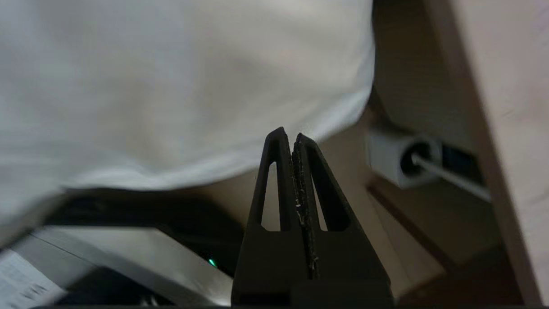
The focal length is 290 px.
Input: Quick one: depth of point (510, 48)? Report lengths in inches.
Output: The image puts point (510, 48) at a depth of 6.0 inches.
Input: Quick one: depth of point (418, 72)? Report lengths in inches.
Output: The image puts point (418, 72) at a depth of 17.2 inches.
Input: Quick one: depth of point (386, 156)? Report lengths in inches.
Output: The image puts point (386, 156) at a depth of 24.6 inches.
